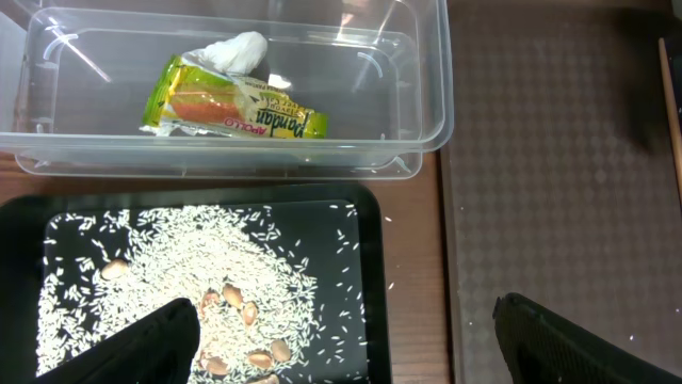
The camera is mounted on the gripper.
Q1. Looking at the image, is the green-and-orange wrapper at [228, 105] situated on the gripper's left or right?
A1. Hmm, left.

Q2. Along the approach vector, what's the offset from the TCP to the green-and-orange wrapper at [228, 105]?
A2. It's 7.9 inches.

